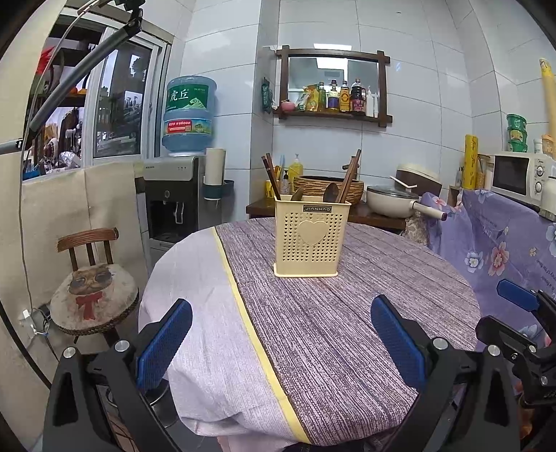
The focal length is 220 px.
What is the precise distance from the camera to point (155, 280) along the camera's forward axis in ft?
1.248

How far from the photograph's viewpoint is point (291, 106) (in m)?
1.248

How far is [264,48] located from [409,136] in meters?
1.066

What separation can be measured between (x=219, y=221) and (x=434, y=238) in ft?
3.600

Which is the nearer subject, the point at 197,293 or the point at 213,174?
the point at 197,293

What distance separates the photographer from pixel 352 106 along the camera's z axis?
45.22 inches

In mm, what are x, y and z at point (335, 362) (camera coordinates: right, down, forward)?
(70, 167, 227)

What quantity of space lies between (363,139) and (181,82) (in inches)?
43.82

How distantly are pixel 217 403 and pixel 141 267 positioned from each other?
1052mm

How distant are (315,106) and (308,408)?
141.2 cm

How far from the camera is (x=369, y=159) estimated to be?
130.6 centimetres

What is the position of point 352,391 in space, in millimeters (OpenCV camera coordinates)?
(81, 180, 182)

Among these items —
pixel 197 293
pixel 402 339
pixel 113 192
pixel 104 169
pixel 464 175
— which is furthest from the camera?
pixel 464 175

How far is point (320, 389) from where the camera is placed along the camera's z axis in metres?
0.190

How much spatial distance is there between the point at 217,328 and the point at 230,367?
2.93 inches

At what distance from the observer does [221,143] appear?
109.4 cm

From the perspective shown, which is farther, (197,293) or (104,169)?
(104,169)

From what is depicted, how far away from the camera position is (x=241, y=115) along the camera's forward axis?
1.032 metres

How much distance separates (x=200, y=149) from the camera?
100.2cm

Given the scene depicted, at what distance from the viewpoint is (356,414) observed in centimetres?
15.2

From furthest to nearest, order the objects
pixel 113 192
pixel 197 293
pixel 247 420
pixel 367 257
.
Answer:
pixel 113 192
pixel 367 257
pixel 197 293
pixel 247 420

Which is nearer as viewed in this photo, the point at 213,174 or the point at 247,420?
the point at 247,420

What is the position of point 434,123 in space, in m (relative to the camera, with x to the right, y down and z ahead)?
(1.059, -0.717, 1.110)
